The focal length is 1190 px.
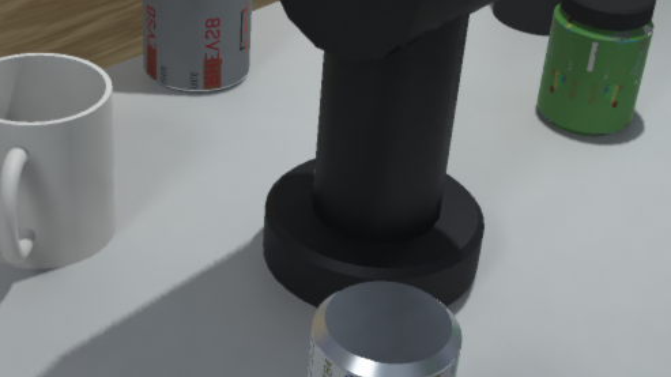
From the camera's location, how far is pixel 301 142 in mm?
770

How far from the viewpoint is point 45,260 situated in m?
0.638

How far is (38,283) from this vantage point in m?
0.630

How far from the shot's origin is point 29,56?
0.652 metres

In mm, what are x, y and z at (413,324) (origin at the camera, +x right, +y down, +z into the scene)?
(27, 48, 415)

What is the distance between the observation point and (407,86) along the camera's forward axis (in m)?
0.573

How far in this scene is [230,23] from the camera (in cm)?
79.0

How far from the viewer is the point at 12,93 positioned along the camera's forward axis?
0.660 meters

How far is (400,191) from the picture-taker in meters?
0.607

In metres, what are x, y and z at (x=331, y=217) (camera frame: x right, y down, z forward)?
(-0.002, 0.015, 0.627)
